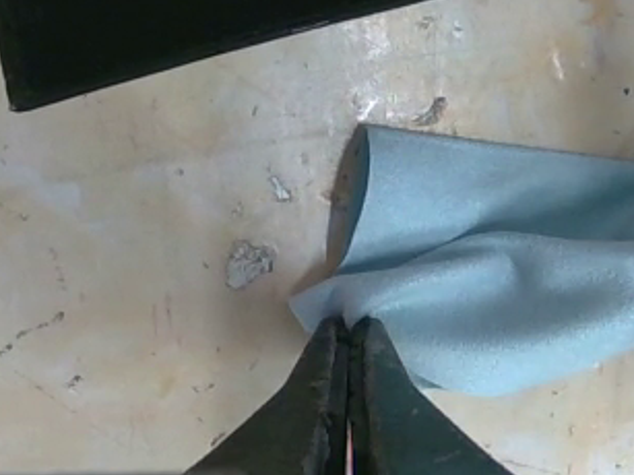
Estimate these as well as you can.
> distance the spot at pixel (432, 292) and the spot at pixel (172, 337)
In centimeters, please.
Roughly 4.7 centimeters.
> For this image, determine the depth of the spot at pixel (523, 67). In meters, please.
It's about 0.149 meters away.
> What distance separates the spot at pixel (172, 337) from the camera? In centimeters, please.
It's about 14.4 centimeters away.
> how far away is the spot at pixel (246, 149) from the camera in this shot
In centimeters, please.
The spot at pixel (246, 149) sits about 13.9 centimeters away.
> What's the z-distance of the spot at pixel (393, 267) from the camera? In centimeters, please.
Roughly 14.9 centimeters from the viewpoint.
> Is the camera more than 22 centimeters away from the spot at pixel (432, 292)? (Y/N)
N
